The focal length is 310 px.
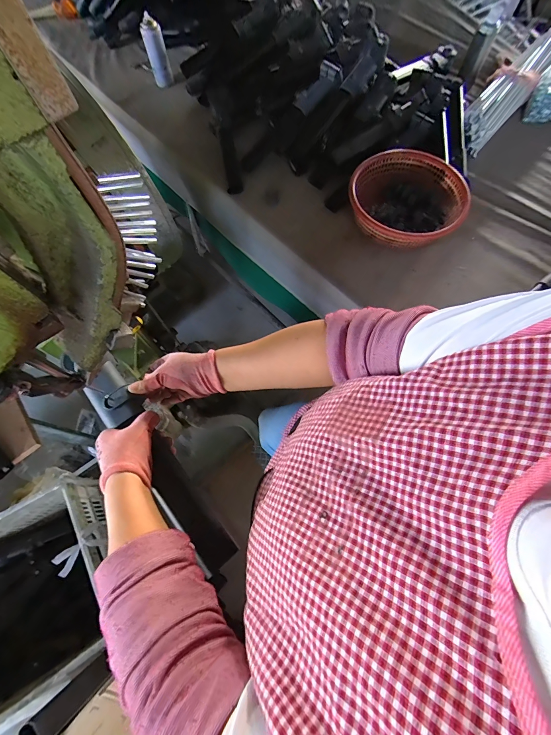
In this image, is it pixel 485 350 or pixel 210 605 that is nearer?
pixel 485 350

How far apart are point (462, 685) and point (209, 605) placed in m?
0.230

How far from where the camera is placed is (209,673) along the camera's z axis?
22.7 cm

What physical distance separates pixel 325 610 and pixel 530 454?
5.78 inches

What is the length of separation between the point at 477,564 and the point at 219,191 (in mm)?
1057

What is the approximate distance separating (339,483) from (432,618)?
9.3cm

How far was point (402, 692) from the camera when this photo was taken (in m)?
0.142

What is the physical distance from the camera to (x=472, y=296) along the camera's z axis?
83.7cm

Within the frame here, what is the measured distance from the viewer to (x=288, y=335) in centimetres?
39.5

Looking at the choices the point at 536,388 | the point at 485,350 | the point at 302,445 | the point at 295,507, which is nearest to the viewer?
the point at 536,388

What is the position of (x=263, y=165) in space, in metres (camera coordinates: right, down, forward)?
(-0.036, -0.621, 0.951)

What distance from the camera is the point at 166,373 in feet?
1.427

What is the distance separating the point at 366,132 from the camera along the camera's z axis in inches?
36.48

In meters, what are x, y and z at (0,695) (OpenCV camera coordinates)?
(-0.850, 1.014, 0.956)

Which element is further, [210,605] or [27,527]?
[27,527]

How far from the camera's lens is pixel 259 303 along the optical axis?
1432mm

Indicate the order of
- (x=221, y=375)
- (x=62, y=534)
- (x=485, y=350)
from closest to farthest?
1. (x=485, y=350)
2. (x=221, y=375)
3. (x=62, y=534)

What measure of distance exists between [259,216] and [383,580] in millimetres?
931

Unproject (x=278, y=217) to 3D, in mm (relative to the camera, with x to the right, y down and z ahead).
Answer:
(10, -434, 897)

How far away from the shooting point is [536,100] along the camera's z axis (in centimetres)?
105.0

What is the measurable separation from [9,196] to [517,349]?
0.335 metres

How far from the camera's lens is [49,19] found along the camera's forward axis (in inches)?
53.26

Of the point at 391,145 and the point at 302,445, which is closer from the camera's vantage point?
the point at 302,445
